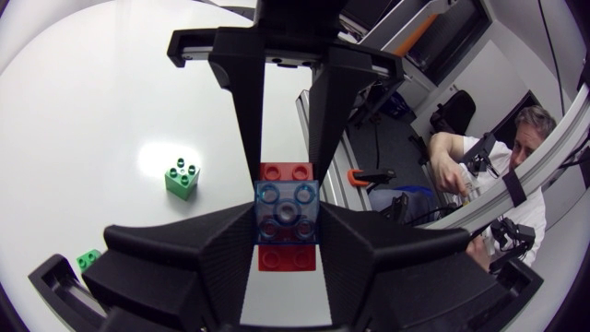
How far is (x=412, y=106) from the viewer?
113.65 inches

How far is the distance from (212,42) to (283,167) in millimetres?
90

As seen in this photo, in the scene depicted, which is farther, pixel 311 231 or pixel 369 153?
pixel 369 153

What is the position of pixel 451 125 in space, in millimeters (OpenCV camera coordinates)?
(2114, -306, 2039)

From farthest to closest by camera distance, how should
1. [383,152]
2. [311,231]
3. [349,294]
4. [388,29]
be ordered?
[383,152], [388,29], [311,231], [349,294]

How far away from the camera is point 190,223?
5.7cm

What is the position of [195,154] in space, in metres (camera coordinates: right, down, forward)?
(-0.127, 0.006, 0.280)

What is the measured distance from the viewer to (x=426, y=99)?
269.8cm

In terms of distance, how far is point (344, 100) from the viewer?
0.361 ft

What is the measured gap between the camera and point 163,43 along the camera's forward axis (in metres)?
0.390

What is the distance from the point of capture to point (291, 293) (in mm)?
221

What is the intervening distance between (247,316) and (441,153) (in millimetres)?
648

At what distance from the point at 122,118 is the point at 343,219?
333 millimetres

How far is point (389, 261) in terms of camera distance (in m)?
0.036

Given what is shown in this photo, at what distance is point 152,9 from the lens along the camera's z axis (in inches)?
18.45

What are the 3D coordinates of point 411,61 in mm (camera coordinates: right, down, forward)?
(1737, -1216, 2312)

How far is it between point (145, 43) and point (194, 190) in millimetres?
383

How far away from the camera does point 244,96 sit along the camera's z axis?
10.3 cm

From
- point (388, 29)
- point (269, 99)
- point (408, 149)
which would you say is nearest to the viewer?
point (388, 29)

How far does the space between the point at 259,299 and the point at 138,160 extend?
0.770 feet

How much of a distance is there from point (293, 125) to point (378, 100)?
167.4cm

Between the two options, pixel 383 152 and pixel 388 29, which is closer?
pixel 388 29

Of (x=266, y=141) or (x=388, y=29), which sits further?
(x=266, y=141)
